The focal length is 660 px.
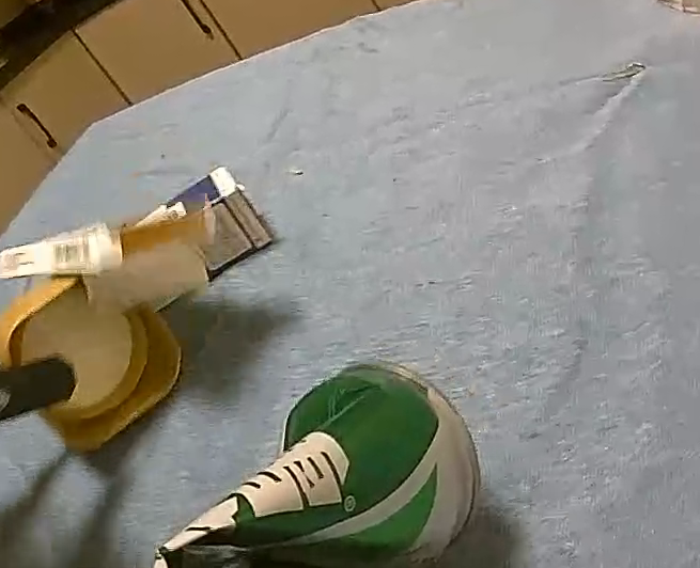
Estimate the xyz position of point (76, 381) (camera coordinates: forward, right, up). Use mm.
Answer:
(238, -106, -37)

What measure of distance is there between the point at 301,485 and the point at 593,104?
279mm

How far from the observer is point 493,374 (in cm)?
21.5

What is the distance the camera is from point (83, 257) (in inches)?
9.01

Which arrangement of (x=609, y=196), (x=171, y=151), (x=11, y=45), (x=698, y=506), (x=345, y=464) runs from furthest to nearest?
1. (x=11, y=45)
2. (x=171, y=151)
3. (x=609, y=196)
4. (x=698, y=506)
5. (x=345, y=464)

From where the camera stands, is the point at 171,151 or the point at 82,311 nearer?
the point at 82,311

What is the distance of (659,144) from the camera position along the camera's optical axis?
0.272m

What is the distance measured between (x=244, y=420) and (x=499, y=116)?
0.210 meters

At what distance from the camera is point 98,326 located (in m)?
0.244

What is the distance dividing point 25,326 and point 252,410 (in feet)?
0.308

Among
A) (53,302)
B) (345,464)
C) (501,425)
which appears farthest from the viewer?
(53,302)

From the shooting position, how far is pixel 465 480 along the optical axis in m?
0.132

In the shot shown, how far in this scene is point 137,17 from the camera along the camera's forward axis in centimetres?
149.0

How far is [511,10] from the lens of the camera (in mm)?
442

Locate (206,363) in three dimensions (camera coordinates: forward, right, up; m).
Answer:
(0.275, -0.062, -0.034)

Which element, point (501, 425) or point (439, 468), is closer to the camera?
point (439, 468)

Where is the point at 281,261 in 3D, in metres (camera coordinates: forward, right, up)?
(0.312, -0.032, 0.011)

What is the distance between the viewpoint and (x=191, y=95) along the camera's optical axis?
576mm

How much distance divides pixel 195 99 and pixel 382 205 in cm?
31.1

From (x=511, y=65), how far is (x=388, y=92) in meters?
0.082

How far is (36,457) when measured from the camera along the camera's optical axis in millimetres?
270

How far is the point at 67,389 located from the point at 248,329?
8.4cm
